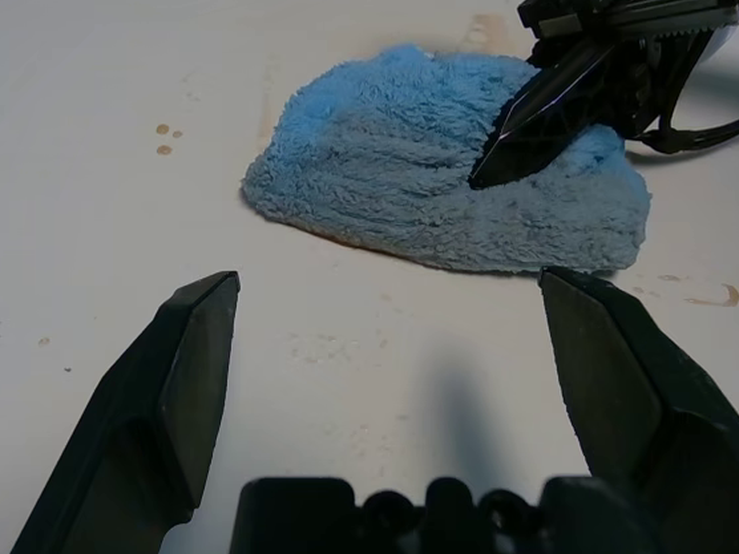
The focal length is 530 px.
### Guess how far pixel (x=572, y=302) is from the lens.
111 millimeters.

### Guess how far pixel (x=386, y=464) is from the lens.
160 millimeters.

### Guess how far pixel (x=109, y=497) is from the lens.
71 millimeters.

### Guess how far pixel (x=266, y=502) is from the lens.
62 millimeters.

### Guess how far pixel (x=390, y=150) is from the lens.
200 millimeters.

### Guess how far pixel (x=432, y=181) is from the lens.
200 millimeters.

